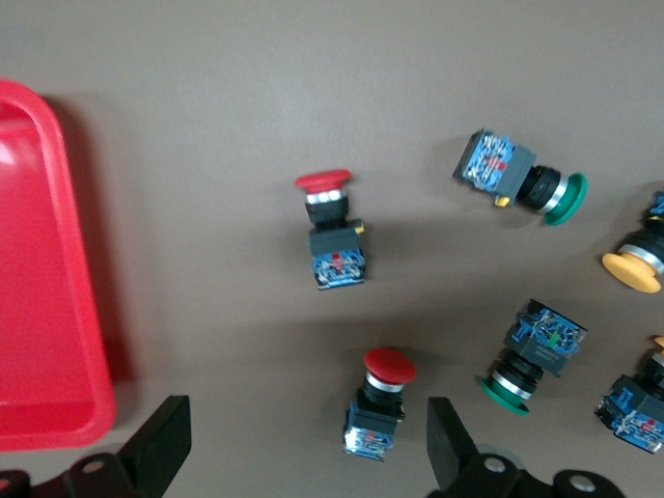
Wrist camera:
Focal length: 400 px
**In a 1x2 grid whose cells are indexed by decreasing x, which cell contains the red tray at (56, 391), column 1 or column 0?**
Column 1.

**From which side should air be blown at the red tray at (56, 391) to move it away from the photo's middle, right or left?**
Right.

